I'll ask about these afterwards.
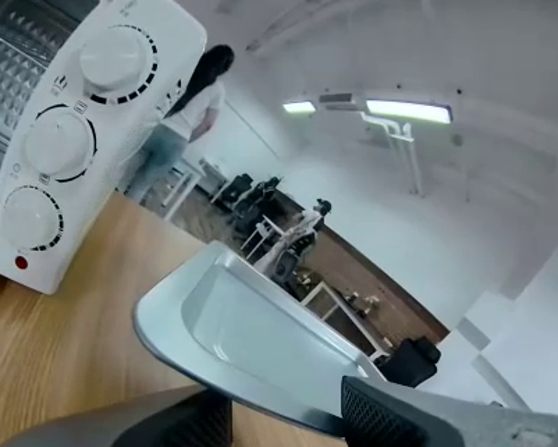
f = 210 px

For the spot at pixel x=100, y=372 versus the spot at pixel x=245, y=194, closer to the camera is the spot at pixel x=100, y=372.
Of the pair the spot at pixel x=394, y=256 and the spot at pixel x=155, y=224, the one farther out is the spot at pixel x=394, y=256.
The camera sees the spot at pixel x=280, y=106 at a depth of 17 ft.
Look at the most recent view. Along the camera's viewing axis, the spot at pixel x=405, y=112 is 7 ft out.
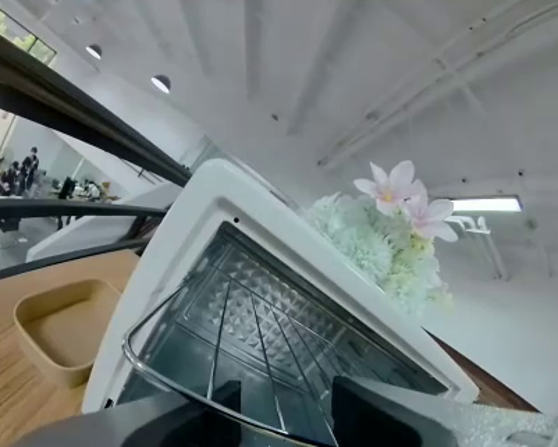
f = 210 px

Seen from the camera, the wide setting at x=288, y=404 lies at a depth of 1 ft.
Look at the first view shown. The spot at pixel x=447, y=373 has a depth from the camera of 5 ft.
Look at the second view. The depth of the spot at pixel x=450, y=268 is 11 ft.
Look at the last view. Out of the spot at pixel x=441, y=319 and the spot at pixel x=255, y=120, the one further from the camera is the spot at pixel x=255, y=120.
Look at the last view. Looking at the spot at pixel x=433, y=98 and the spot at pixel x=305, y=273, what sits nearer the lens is the spot at pixel x=305, y=273.
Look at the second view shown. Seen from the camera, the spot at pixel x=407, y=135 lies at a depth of 10 ft.
